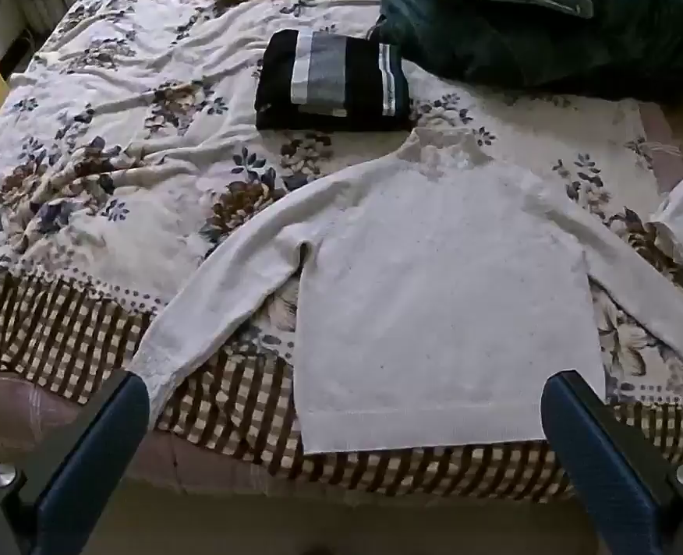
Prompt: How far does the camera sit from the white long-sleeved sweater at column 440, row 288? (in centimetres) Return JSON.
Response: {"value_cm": 74.6}

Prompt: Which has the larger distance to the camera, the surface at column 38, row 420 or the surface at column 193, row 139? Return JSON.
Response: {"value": "surface at column 193, row 139"}

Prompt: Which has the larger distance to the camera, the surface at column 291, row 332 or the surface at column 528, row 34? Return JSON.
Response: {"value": "surface at column 528, row 34"}

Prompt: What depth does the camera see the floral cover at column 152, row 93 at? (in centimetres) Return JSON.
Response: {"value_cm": 98.1}

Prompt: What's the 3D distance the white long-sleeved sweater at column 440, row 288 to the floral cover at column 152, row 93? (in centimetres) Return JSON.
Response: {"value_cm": 77.5}

